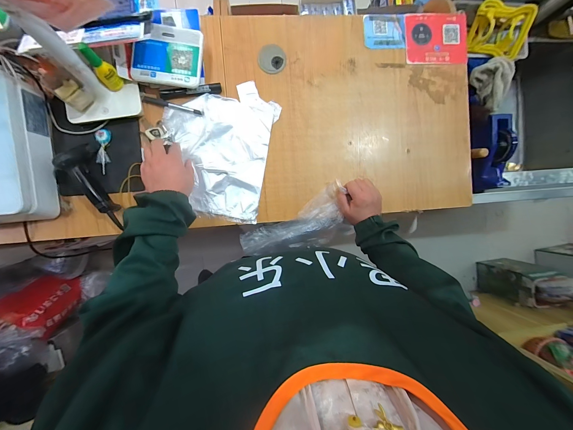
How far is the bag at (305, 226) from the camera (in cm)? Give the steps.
Opposite edges: (242, 251), (346, 193)
Actual size across the line of sight ≈ 29.1 cm
Size in the image = √((346 - 242)² + (251 - 193)²) = 119 px
Focal length ≈ 250 px
Distance from the camera = focal length × actual size / size in the image = 250 × 29.1 / 119 = 61.1 cm
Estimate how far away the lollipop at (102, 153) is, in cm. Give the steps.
Opposite edges: (103, 128), (103, 174)
Actual size across the line of sight ≈ 10.0 cm
Size in the image = 174 - 128 = 46 px
Distance from the camera = focal length × actual size / size in the image = 250 × 10.0 / 46 = 54.3 cm
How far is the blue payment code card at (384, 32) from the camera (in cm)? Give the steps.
Opposite edges: (363, 32), (404, 32)
Actual size across the line of sight ≈ 9.7 cm
Size in the image = 404 - 363 = 41 px
Distance from the camera = focal length × actual size / size in the image = 250 × 9.7 / 41 = 59.1 cm
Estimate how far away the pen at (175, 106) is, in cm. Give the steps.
Opposite edges: (141, 97), (203, 113)
Actual size across the line of sight ≈ 14.1 cm
Size in the image = √((203 - 141)² + (113 - 97)²) = 64 px
Distance from the camera = focal length × actual size / size in the image = 250 × 14.1 / 64 = 55.1 cm
